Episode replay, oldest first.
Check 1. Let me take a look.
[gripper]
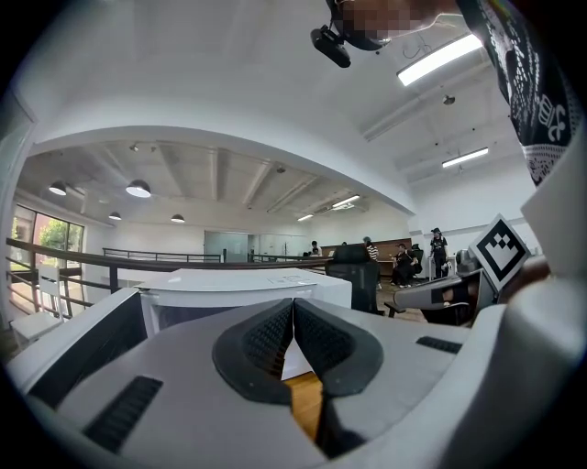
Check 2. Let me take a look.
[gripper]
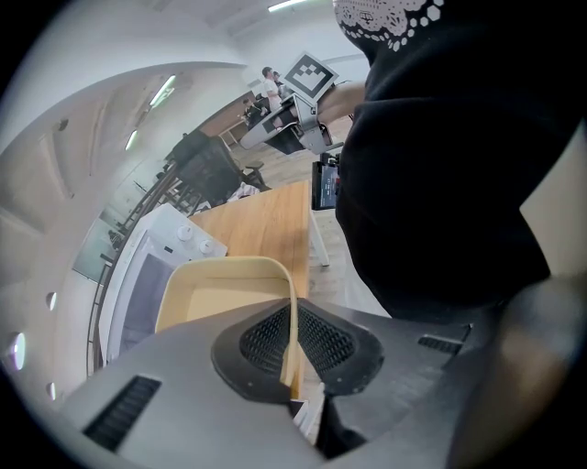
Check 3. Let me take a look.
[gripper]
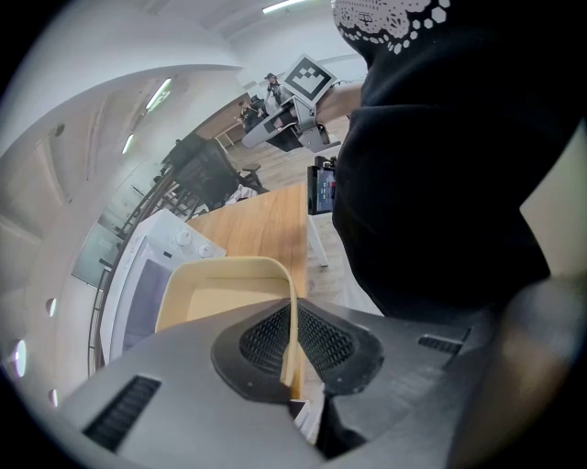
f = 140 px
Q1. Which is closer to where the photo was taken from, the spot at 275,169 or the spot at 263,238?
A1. spot at 263,238

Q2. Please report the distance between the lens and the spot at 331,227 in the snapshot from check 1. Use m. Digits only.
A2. 5.34

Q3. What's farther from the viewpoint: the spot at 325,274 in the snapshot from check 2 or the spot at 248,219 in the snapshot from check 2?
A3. spot at 325,274 in the snapshot from check 2

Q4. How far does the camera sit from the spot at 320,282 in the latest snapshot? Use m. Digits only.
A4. 1.01

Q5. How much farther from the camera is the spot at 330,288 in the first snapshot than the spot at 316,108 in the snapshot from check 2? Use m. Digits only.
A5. 0.11

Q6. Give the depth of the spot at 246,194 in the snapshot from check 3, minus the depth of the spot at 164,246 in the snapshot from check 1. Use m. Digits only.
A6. -2.57

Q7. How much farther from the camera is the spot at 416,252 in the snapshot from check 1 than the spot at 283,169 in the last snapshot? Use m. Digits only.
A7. 1.09

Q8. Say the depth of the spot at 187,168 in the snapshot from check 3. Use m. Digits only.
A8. 0.94

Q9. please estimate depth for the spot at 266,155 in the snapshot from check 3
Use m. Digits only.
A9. 2.71

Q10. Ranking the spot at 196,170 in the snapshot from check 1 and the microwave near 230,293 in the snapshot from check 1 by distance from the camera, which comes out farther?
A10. spot at 196,170 in the snapshot from check 1

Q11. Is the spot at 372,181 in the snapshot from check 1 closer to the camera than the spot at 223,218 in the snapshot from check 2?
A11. No

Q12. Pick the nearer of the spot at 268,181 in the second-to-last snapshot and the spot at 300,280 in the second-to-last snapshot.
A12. spot at 300,280 in the second-to-last snapshot

